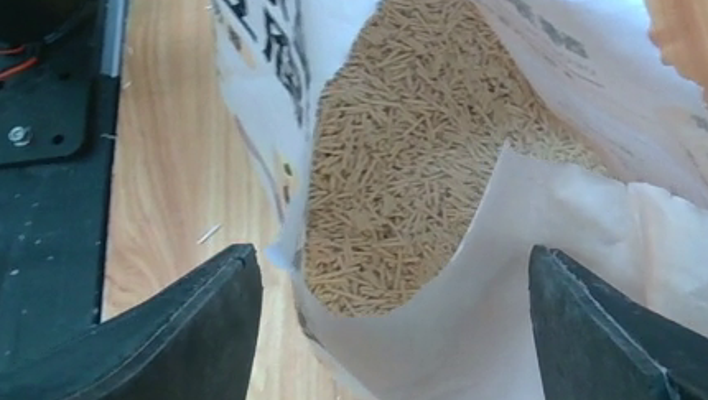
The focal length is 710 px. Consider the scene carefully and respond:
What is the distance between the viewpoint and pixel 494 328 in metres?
0.155

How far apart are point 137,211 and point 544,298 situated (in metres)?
0.286

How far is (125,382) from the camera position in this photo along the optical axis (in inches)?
3.22

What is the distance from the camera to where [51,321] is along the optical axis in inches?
14.21

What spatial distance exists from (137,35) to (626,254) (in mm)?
354

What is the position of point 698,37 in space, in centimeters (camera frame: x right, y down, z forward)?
(17.9, -8.4, 35.1)

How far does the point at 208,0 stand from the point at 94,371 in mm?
364

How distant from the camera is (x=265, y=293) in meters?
0.348

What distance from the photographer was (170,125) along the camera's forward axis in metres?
0.393

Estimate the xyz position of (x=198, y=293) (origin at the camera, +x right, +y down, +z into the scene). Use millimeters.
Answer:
(-25, 15, 117)

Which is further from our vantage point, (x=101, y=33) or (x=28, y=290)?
(x=101, y=33)

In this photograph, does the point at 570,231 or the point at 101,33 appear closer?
the point at 570,231

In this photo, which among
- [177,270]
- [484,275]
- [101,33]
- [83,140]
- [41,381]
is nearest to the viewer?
[41,381]

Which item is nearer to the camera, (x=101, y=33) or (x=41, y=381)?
(x=41, y=381)

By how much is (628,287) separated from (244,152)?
0.270m

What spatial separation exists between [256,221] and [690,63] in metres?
0.235

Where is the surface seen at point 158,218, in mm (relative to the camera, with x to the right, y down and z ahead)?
(-100, 9, 374)

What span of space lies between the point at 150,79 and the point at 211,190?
0.082m

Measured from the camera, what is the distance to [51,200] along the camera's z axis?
0.386 meters

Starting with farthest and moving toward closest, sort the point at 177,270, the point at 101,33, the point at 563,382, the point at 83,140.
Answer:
1. the point at 101,33
2. the point at 83,140
3. the point at 177,270
4. the point at 563,382

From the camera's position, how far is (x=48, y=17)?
39.7 centimetres

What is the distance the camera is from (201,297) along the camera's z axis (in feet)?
0.375

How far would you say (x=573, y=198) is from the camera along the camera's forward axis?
0.442 feet
